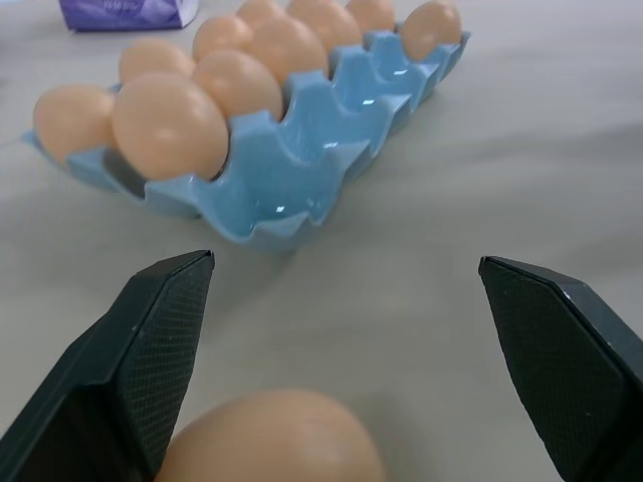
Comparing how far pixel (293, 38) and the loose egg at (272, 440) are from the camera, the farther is pixel (293, 38).
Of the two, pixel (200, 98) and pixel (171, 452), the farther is pixel (200, 98).
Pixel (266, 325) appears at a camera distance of thirteen centimetres.
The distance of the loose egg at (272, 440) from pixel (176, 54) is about seventeen centimetres.
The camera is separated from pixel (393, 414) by ten centimetres.
